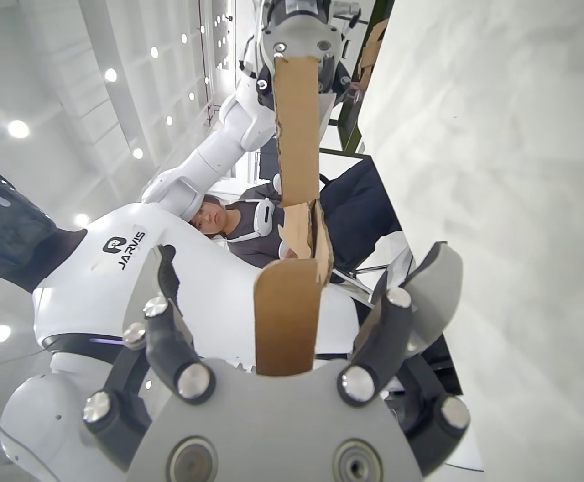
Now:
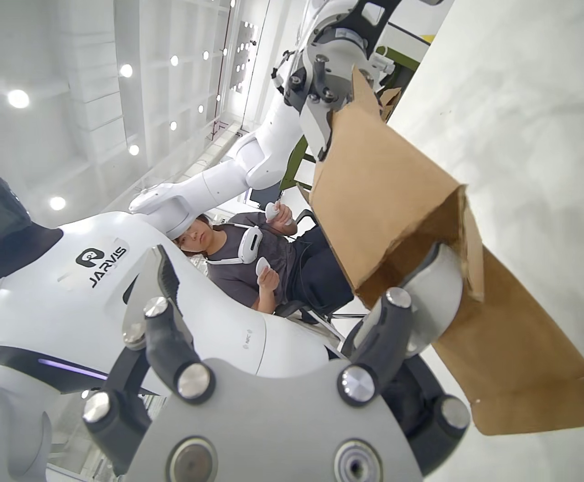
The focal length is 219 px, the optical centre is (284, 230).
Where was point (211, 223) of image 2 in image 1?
[222, 204]
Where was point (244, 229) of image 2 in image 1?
[256, 203]
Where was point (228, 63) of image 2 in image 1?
[208, 41]
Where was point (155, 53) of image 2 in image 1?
[134, 50]
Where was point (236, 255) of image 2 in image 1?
[252, 230]
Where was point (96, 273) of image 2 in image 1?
[122, 257]
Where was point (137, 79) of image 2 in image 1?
[123, 81]
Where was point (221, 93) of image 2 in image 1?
[208, 74]
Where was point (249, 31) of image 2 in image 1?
[223, 1]
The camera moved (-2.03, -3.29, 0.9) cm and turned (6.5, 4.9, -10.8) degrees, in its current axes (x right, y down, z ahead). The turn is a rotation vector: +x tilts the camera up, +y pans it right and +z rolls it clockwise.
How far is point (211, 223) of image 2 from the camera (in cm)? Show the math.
Same point in image 1: (222, 204)
Lens distortion: small
Without the rotation = (222, 204) rotated by (-6.5, -4.9, 10.8) degrees = (206, 215)
Shift in y = 215 - 223 = -8 px, too small to triangulate
Estimated depth ≈ 97.2 cm
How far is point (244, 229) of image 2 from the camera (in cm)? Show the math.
Same point in image 1: (256, 203)
Lens distortion: small
Without the rotation = (256, 203) rotated by (-6.5, -4.9, 10.8) degrees = (240, 221)
Shift in y = 221 - 229 = -8 px, too small to triangulate
Estimated depth ≈ 97.2 cm
